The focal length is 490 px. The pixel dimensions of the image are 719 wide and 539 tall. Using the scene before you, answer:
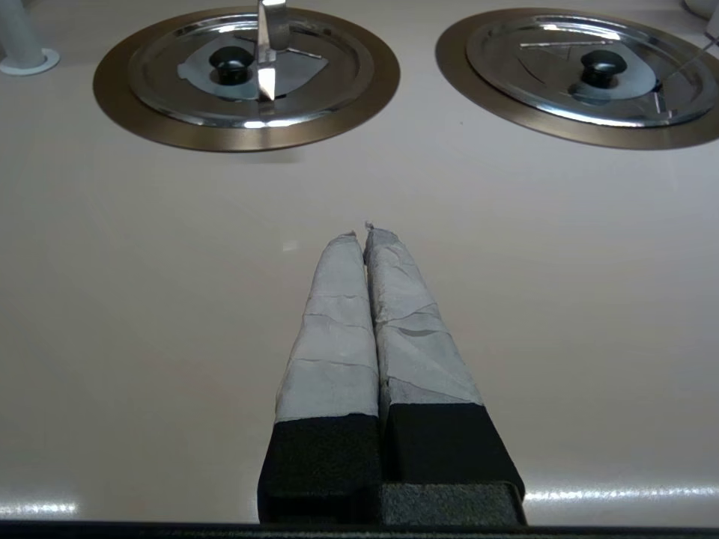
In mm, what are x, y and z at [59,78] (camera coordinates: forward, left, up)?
(467, 300, 191)

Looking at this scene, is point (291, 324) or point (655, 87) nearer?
point (291, 324)

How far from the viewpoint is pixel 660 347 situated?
305 mm

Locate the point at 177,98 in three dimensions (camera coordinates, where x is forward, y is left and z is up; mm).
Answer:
(446, 170, 160)

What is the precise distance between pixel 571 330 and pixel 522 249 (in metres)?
0.069

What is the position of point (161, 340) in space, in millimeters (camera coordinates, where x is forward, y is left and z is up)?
(278, 116, -42)

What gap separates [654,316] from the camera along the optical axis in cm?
32.1

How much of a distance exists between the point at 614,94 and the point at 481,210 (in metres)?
0.241

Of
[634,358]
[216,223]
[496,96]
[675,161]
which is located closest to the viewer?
[634,358]

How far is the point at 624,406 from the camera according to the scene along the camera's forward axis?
0.277 meters

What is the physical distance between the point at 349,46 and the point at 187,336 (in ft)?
1.279

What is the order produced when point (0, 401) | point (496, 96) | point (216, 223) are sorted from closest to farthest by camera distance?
1. point (0, 401)
2. point (216, 223)
3. point (496, 96)

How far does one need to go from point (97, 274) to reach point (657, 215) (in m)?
0.406

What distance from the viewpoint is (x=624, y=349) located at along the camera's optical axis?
0.302m

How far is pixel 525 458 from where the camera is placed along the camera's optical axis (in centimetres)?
25.3

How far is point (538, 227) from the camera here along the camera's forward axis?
1.213ft

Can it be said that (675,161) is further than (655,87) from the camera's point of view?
No

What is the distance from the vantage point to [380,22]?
1.954 ft

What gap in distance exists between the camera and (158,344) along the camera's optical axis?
27.6 centimetres

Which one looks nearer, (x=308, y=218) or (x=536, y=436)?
(x=536, y=436)

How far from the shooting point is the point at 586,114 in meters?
0.471

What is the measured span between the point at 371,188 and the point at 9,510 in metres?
0.300

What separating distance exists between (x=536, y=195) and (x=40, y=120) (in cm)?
42.9
